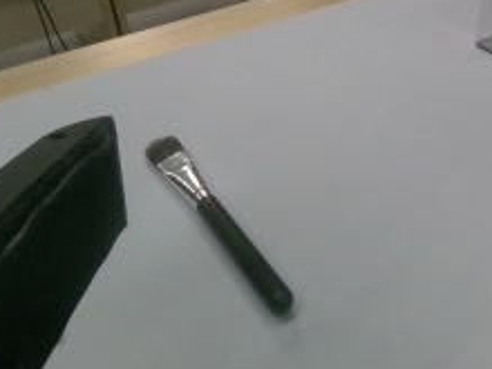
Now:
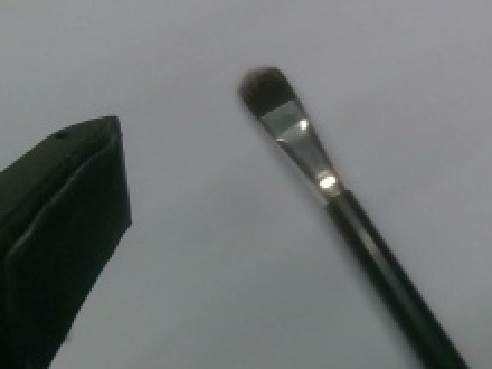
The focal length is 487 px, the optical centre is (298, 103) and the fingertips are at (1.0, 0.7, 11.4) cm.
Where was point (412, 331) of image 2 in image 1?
[251, 274]
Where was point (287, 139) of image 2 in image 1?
[175, 173]
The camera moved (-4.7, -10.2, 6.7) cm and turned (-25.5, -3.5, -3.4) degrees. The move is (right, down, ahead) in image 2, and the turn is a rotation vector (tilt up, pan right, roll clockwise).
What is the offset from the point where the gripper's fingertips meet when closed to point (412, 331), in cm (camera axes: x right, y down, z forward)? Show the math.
Same point in image 1: (251, 274)
Lens distortion: small
With the camera's turn undone = (251, 274) rotated by (25.5, 3.5, 3.4) degrees = (280, 48)
Parallax in y = 48 - 331 = -283 px
Pixels from centre = 48 - 103 = -55 px
Depth = (focal length * move down - pixels from centre * move ahead) / parallax = (487 * (-10.2) - (-55) * 6.7) / (-283) = (-4967.4 - (-368.5)) / (-283) = -4598.9 / (-283) = 16.3 cm
Right of the camera = (x - centre x) * depth / focal length = (412 - 298) * 16.3 / 487 = 3.8 cm
Down from the camera = (y - centre y) * depth / focal length = (331 - 103) * 16.3 / 487 = 7.6 cm
From the fingertips = (right, down, depth) - fingertips = (3.8, 7.6, 16.3) - (1.0, 0.7, 11.4) = (2.8, 6.9, 4.9) cm
Would closing now pinch that exact spot? no
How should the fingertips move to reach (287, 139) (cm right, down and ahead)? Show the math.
Same point in image 1: (175, 173)
Lens distortion: small
With the camera's turn undone = (175, 173) rotated by (25.5, 3.5, 3.4) degrees = (205, -55)
Parallax in y = -55 - 139 = -194 px
Pixels from centre = -55 - 103 = -158 px
Depth = (focal length * move down - pixels from centre * move ahead) / parallax = (487 * (-10.2) - (-158) * 6.7) / (-194) = (-4967.4 - (-1058.6)) / (-194) = -3908.8 / (-194) = 20.1 cm
Right of the camera = (x - centre x) * depth / focal length = (287 - 298) * 20.1 / 487 = -0.5 cm
Down from the camera = (y - centre y) * depth / focal length = (139 - 103) * 20.1 / 487 = 1.5 cm
From the fingertips = (right, down, depth) - fingertips = (-0.5, 1.5, 20.1) - (1.0, 0.7, 11.4) = (-1.5, 0.8, 8.7) cm
Would closing now pinch that exact spot? no
